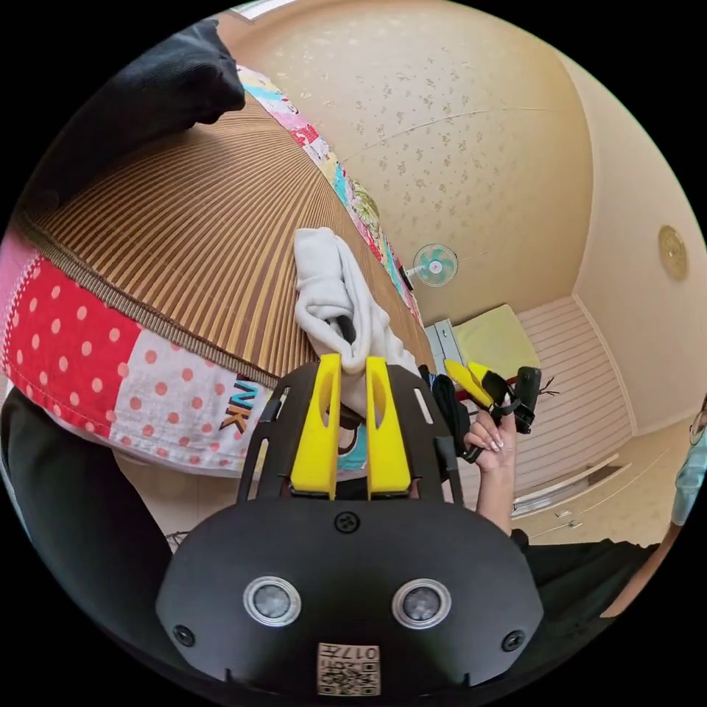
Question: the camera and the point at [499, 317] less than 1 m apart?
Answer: no

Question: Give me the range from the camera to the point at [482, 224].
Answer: Along the camera's viewing axis, the point at [482, 224] is 1.58 m out.

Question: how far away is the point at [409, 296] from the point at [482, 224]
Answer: Between the point at [482, 224] and the point at [409, 296], the distance is 1.15 m.

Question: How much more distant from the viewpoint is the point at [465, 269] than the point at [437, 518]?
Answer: The extra depth of the point at [465, 269] over the point at [437, 518] is 2.04 m.

